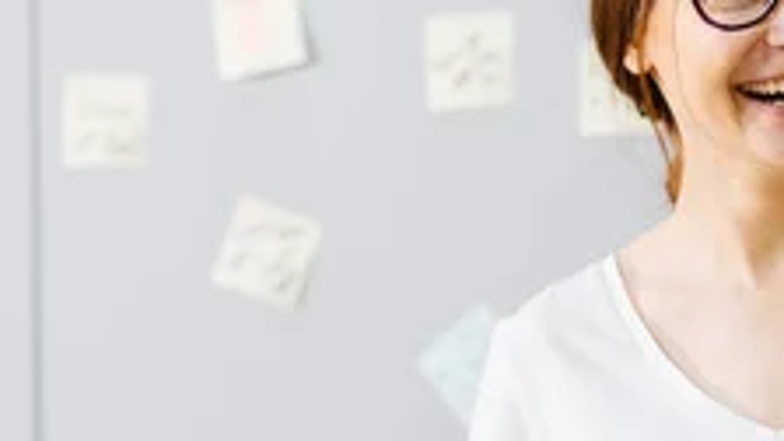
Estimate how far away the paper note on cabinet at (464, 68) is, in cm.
377.6
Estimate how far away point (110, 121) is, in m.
3.877
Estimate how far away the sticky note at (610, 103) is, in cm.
375.2
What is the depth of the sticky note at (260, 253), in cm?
383.8
